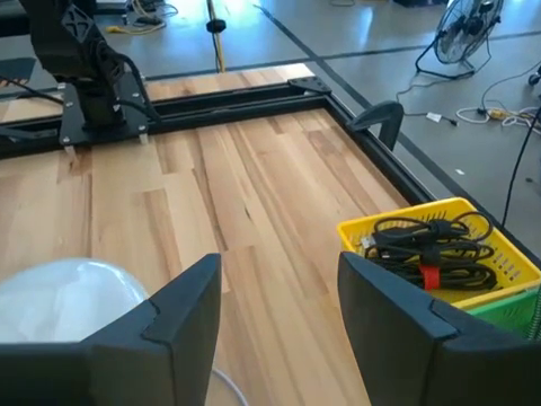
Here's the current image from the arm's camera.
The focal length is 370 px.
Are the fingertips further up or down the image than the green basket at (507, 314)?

Up.

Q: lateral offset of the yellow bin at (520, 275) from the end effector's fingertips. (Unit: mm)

Right by 239 millimetres.

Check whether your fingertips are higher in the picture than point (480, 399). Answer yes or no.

Yes.

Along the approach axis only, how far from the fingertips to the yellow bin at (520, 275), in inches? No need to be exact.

8 inches.

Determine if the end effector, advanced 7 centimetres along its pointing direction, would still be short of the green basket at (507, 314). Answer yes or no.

Yes.

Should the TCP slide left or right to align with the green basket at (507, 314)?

Right.

